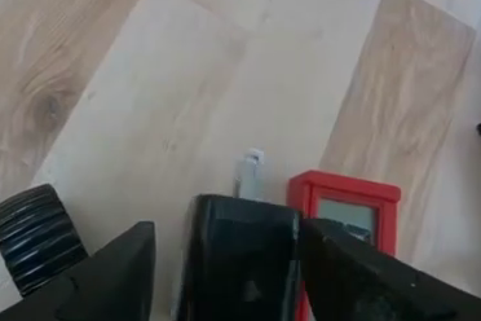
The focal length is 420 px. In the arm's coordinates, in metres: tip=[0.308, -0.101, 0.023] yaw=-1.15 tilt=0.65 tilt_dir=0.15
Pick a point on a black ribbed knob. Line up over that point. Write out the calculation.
Black ribbed knob: at (38, 233)
Where the gripper would land: (228, 240)
Error right in the picture ≈ -0.049 m
Error up in the picture ≈ 0.000 m
Picture right, in the arm's axes = (cos(yaw), sin(yaw)) = (cos(-1.15), sin(-1.15)) = (0.408, -0.913)
Picture up, in the arm's axes = (-sin(yaw), cos(yaw)) = (0.913, 0.408)
Move = error right * picture right + error up * picture up = -0.049 * (0.408, -0.913) + 0.000 * (0.913, 0.408) = (-0.020, 0.045) m
New position = tip + move = (0.308, -0.101) + (-0.020, 0.045) = (0.288, -0.056) m
Length of the move = sqrt((-0.020)^2 + 0.045^2) = 0.049 m
Lined up to begin with (within 0.02 m)? 0.049 >= 0.02, so no
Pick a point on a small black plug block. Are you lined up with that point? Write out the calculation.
Small black plug block: at (237, 271)
Where the gripper would land: (228, 240)
Error right in the picture ≈ 0.003 m
Error up in the picture ≈ -0.009 m
Picture right, in the arm's axes = (cos(yaw), sin(yaw)) = (cos(-1.15), sin(-1.15)) = (0.408, -0.913)
Picture up, in the arm's axes = (-sin(yaw), cos(yaw)) = (0.913, 0.408)
Move = error right * picture right + error up * picture up = 0.003 * (0.408, -0.913) + (-0.009) * (0.913, 0.408) = (-0.007, -0.006) m
New position = tip + move = (0.308, -0.101) + (-0.007, -0.006) = (0.301, -0.107) m
Length of the move = sqrt((-0.007)^2 + (-0.006)^2) = 0.009 m
Lined up (within 0.02 m)? 0.009 < 0.02, so yes
